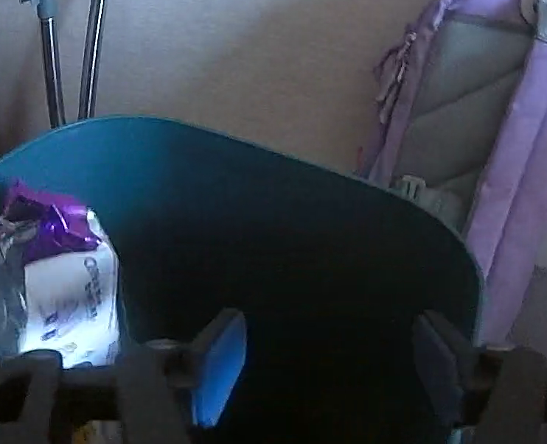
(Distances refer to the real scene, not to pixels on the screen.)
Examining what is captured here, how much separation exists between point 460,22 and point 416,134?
0.096m

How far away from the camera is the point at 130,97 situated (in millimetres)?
607

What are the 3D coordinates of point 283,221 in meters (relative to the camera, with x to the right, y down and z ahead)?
(0.005, 0.000, 0.287)

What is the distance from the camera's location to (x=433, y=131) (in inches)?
15.84

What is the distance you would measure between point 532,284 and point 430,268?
0.188 m

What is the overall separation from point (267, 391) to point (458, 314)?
6.70 inches

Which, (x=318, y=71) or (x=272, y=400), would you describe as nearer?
(x=272, y=400)

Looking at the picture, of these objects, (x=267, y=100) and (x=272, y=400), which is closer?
(x=272, y=400)

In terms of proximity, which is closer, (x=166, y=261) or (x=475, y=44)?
(x=166, y=261)

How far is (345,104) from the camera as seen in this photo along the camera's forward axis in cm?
53.7

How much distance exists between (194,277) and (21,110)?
1.572 ft

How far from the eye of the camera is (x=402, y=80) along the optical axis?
0.417 m

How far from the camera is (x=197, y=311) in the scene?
1.135ft

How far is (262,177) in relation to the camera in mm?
280

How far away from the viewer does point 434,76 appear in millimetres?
397

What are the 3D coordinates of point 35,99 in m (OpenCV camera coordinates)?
(-0.313, -0.153, 0.654)

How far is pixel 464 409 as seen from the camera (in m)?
0.090
